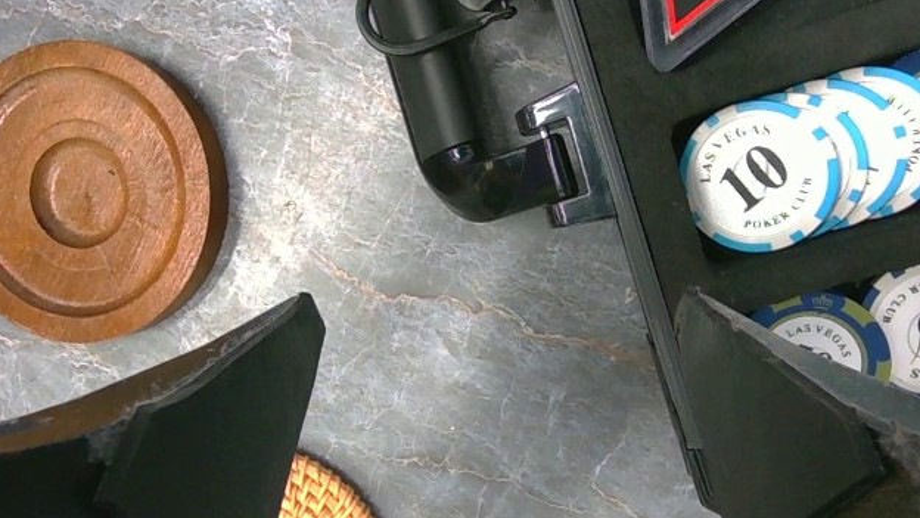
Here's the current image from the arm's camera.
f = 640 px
**Question:** Are the gripper fingertips closer than 33 cm to the bare dark wood coaster at pixel <83, 161>?
**Answer:** yes

